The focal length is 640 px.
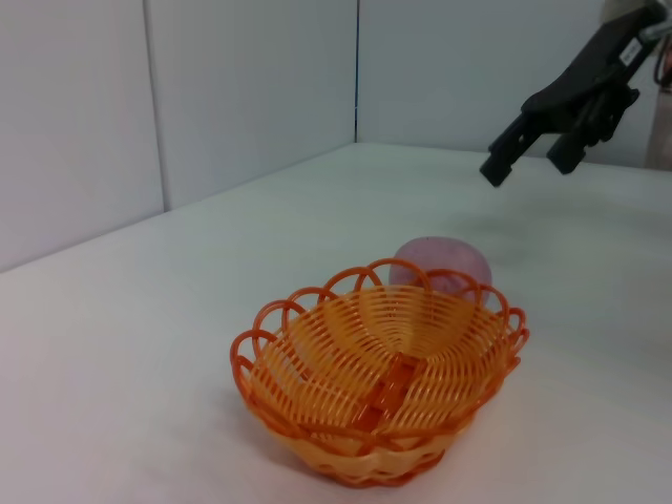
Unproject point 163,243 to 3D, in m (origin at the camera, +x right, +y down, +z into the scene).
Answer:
(-0.136, -0.010, 0.524)

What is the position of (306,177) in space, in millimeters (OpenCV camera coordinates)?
(-25, -85, 703)

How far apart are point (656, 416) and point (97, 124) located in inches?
16.80

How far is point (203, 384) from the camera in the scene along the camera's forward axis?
1.124ft

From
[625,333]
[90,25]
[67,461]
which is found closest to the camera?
[67,461]

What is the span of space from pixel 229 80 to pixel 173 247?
192mm

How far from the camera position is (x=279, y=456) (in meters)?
0.293

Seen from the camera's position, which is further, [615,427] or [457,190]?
[457,190]

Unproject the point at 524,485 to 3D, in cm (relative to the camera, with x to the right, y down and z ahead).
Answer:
(8.3, 9.8, 27.5)

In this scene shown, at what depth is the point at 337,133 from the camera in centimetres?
81.3

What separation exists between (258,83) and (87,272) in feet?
0.931

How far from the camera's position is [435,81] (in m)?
0.804

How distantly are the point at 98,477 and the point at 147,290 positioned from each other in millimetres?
180

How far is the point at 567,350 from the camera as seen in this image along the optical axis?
372 millimetres

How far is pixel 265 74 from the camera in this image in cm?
66.1

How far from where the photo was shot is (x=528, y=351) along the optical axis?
14.59 inches

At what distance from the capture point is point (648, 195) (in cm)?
64.0

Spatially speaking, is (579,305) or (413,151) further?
(413,151)

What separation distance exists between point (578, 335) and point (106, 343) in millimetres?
281

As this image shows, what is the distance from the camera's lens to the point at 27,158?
45.8cm

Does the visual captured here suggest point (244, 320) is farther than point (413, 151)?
No

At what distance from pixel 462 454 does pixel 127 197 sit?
0.368 metres

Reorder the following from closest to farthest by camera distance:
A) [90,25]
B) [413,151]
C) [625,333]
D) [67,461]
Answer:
[67,461], [625,333], [90,25], [413,151]
